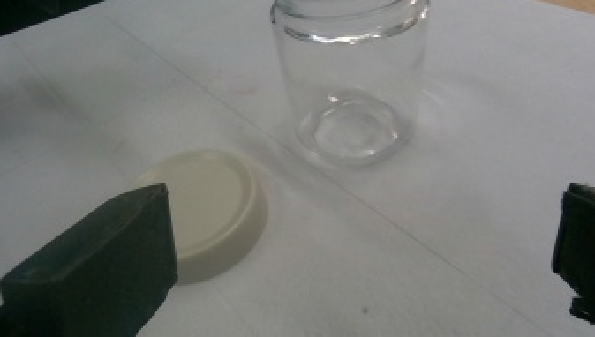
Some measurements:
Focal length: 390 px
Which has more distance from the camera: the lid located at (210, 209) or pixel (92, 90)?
pixel (92, 90)
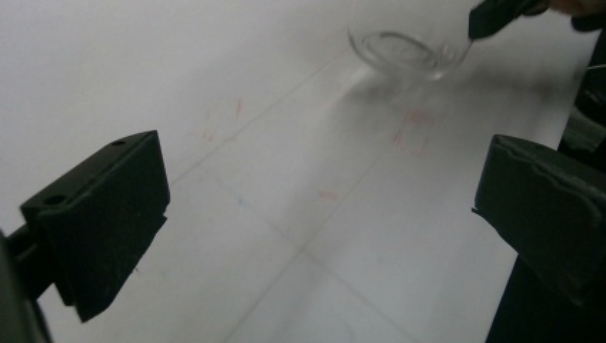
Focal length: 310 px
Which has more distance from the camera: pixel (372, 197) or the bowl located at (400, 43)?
bowl located at (400, 43)
